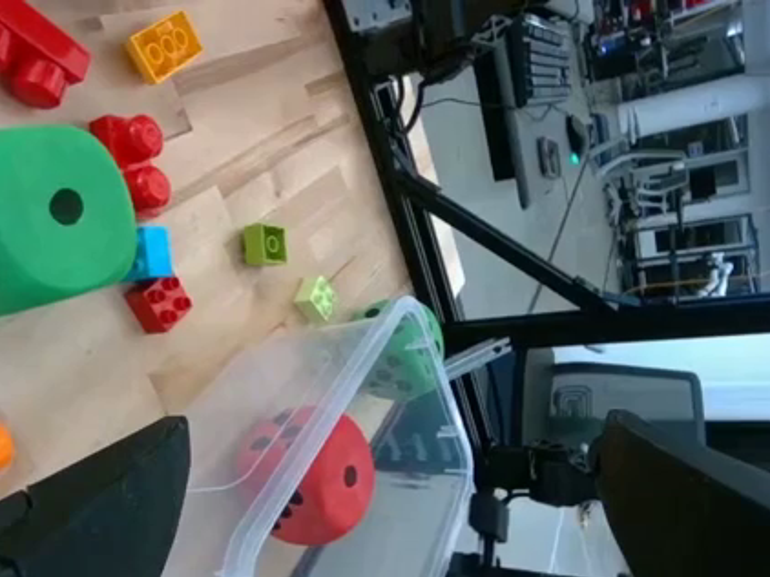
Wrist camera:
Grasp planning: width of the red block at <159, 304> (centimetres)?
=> 3.6cm
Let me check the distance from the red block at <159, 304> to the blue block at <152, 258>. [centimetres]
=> 3.2cm
